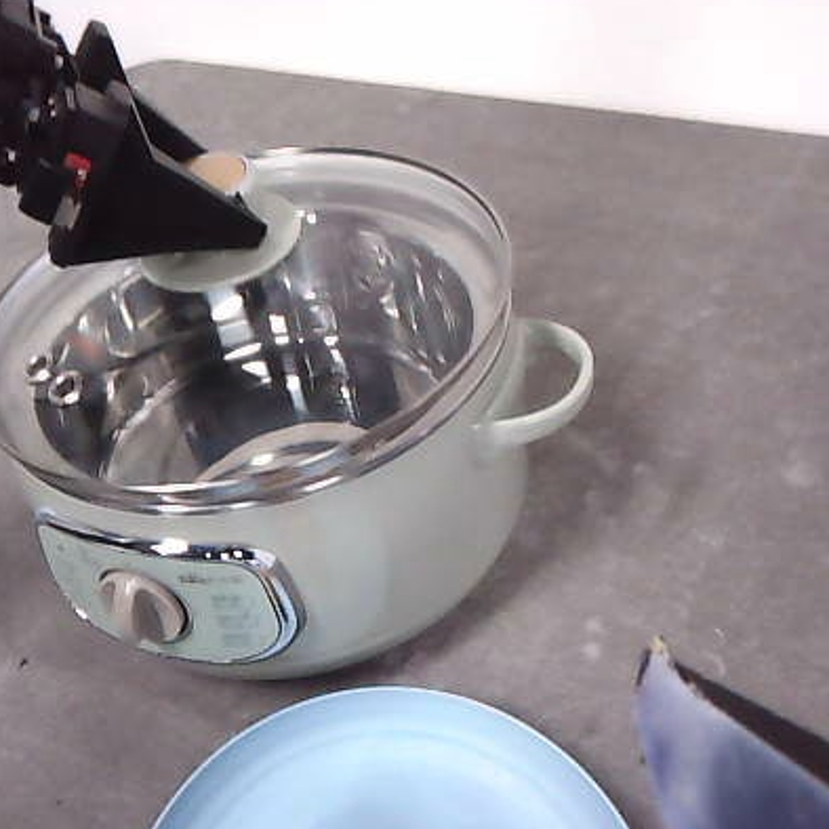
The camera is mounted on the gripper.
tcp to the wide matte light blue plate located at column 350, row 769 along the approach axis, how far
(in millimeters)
222 millimeters ahead.
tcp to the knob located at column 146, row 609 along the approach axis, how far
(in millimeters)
225 millimeters ahead.
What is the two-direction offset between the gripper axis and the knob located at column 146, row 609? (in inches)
The in-plane displacement from the gripper axis to the knob located at column 146, row 609 amounts to 2.6 inches to the left and 4.4 inches down.
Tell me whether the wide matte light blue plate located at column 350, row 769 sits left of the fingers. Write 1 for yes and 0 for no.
0
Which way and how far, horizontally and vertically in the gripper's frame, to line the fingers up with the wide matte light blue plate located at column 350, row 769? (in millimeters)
Go 18 millimeters to the right and 187 millimeters down.
